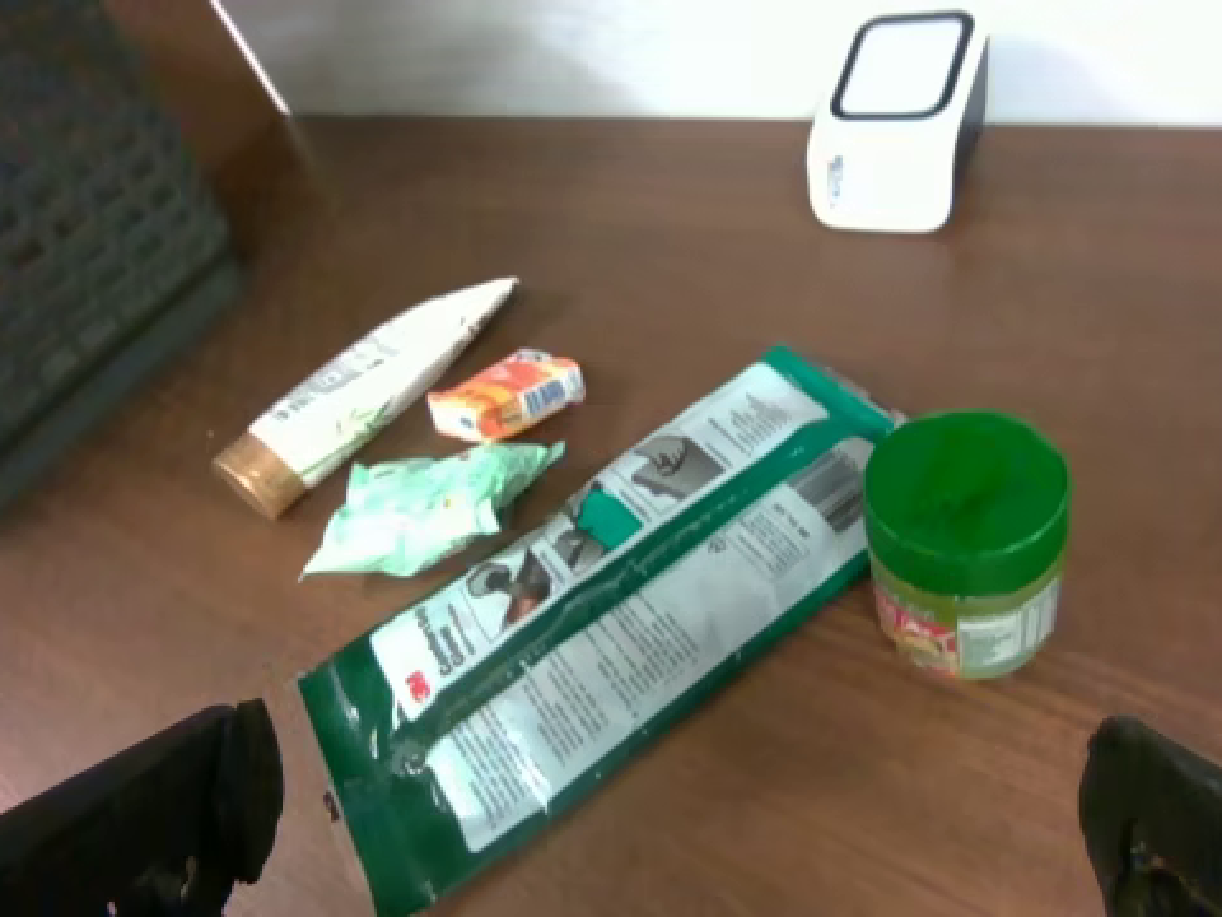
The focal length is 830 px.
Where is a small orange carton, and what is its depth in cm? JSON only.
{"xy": [530, 383], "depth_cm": 45.6}
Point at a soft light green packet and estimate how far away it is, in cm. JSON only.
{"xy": [423, 505], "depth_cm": 41.2}
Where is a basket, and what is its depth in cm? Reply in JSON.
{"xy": [39, 220], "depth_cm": 56.1}
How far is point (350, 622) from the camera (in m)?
0.419
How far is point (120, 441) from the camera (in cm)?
59.7
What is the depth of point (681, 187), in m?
0.635
